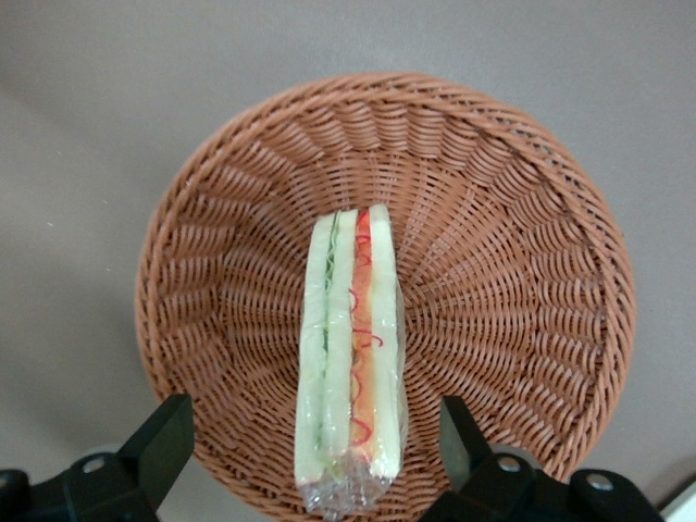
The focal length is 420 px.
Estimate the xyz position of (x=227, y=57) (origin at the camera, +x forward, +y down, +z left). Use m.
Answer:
(0.276, -0.138, 0.081)

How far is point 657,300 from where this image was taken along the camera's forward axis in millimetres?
284

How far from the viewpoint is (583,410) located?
9.76 inches

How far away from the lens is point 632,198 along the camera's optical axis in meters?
0.27

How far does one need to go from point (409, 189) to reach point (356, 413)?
5.70 inches

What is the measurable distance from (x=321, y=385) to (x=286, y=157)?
141 millimetres

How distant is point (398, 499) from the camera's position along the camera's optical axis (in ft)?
0.95

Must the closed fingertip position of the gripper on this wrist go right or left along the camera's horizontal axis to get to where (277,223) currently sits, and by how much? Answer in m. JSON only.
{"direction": "left", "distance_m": 0.037}

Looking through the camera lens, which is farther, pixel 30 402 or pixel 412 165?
pixel 30 402

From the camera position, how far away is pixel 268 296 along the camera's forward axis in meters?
0.29

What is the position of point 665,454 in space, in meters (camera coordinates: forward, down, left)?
(0.306, 0.136, -0.228)

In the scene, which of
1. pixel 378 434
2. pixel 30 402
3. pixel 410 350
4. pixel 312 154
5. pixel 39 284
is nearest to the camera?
pixel 378 434

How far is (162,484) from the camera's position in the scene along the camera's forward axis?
125 millimetres

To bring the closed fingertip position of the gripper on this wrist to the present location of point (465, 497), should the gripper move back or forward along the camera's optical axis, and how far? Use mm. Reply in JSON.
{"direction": "back", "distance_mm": 76}

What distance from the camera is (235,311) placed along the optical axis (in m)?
0.30

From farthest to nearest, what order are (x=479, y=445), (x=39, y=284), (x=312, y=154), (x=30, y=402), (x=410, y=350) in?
1. (x=30, y=402)
2. (x=39, y=284)
3. (x=410, y=350)
4. (x=312, y=154)
5. (x=479, y=445)

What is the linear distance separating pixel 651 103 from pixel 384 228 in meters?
0.19

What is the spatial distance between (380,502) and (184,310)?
0.19 metres

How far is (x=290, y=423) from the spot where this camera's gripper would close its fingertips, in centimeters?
16.4

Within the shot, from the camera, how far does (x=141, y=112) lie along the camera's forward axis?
0.946ft

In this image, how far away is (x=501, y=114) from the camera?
21.5 centimetres

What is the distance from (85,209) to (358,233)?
8.22 inches

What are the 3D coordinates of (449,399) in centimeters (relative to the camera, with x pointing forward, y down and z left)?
(14.1, 4.4, -3.3)

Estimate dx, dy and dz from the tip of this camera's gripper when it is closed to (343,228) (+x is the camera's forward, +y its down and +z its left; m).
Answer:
(0.086, -0.075, -0.008)

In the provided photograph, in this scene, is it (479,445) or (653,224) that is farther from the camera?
(653,224)

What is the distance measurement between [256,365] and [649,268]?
0.28 m
